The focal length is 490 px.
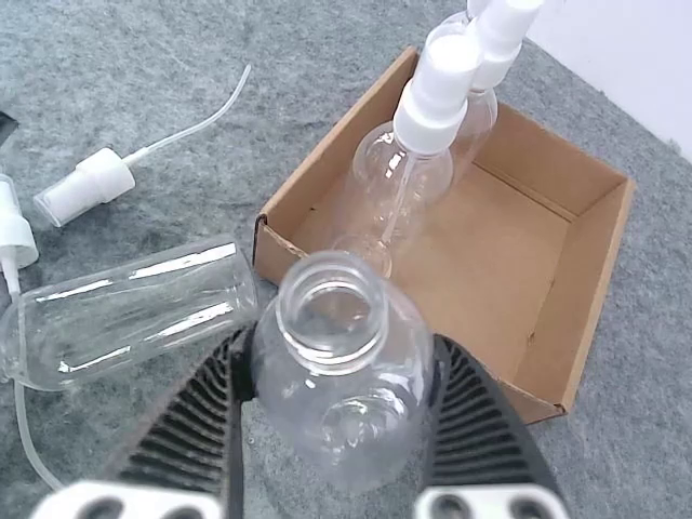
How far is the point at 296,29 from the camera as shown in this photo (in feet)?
1.200

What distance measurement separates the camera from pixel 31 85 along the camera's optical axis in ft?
0.929

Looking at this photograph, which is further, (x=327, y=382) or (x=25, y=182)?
(x=25, y=182)

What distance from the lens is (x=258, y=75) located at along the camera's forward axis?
331mm

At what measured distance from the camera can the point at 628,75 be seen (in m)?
0.381

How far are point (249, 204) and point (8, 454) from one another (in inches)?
6.24

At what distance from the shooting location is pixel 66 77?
29.2 cm

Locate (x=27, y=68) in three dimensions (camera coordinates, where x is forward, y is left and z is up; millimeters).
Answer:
(288, 195, 114)

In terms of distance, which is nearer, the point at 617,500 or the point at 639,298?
the point at 617,500

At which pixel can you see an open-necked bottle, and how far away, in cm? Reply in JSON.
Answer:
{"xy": [330, 313], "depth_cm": 11.4}

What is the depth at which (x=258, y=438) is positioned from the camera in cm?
22.3

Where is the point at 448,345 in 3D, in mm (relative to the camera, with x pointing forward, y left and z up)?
(123, -23, -22)

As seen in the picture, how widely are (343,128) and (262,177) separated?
0.065 m

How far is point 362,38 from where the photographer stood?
0.379m

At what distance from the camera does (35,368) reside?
20.7 cm

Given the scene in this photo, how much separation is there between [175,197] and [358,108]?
0.111 metres

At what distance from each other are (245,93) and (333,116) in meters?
0.059

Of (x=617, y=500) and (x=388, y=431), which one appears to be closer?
(x=388, y=431)
